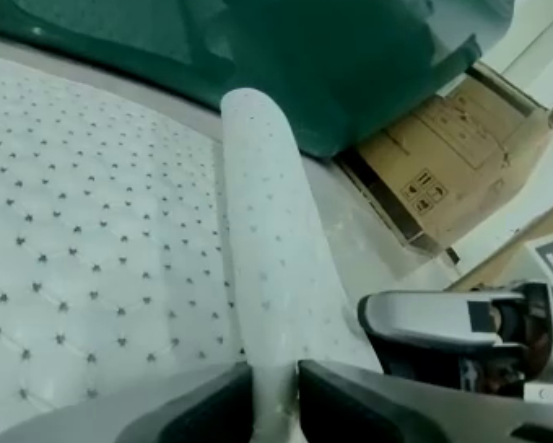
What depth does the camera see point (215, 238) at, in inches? Around 6.8in.
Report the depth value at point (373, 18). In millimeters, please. Around 264mm.
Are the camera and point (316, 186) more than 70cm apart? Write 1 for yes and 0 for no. 0
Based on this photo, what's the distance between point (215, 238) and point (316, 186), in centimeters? Around 30.3cm.
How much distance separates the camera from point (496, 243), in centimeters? Around 224.7cm.
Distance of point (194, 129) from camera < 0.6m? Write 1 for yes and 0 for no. 1
